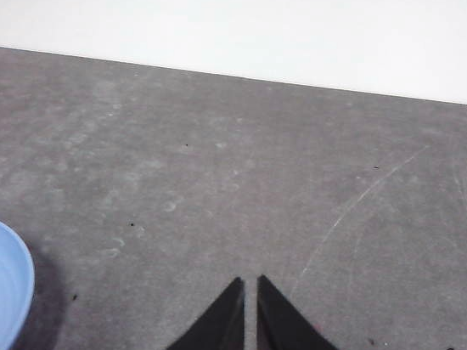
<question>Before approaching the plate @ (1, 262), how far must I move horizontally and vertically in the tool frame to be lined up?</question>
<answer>167 millimetres left; 62 millimetres down</answer>
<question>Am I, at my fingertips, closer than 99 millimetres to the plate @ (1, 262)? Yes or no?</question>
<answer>No</answer>
